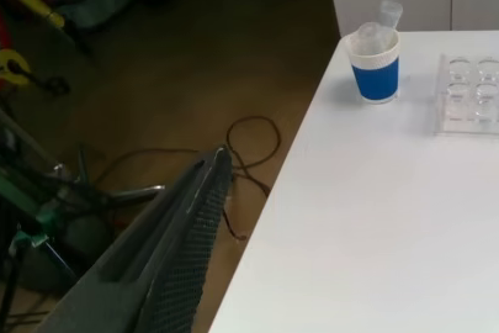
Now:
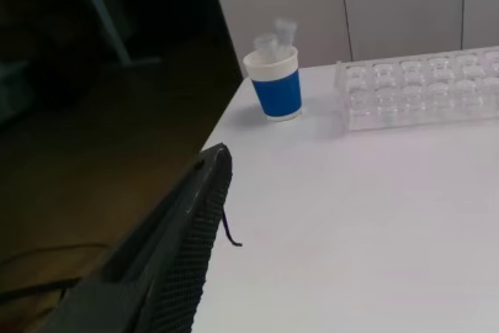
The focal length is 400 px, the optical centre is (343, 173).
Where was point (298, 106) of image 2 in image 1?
[394, 91]
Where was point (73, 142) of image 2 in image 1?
[169, 45]
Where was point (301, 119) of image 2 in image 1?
[396, 103]
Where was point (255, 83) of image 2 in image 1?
[354, 68]
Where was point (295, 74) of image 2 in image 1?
[394, 63]
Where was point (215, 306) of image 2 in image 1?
[311, 303]
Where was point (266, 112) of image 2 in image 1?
[362, 94]
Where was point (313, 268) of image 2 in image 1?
[396, 284]
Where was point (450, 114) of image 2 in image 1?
out of view
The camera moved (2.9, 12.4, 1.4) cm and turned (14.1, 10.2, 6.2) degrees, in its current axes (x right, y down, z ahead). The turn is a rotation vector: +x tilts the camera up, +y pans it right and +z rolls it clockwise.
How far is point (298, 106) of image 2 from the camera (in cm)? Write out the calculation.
Same point in image 1: (394, 91)
Lens distortion: small
With the camera's turn undone = (394, 91) rotated by (-14.1, -10.2, -6.2) degrees = (318, 190)
Shift in y = 190 - 106 = 84 px
Pixels from centre = 190 - 173 = 17 px
Depth = (focal length * move down - pixels from centre * move ahead) / shift = (400 * 12.4 - 17 * 1.4) / 84 = (4960 - 23.8) / 84 = 4936.2 / 84 = 58.8 cm
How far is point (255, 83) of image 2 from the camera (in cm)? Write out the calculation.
Same point in image 1: (354, 68)
Lens distortion: small
With the camera's turn undone = (354, 68) rotated by (-14.1, -10.2, -6.2) degrees = (277, 171)
Shift in y = 171 - 83 = 88 px
Pixels from centre = 171 - 173 = -2 px
Depth = (focal length * move down - pixels from centre * move ahead) / shift = (400 * 12.4 - (-2) * 1.4) / 88 = (4960 - (-2.8)) / 88 = 4962.8 / 88 = 56.4 cm
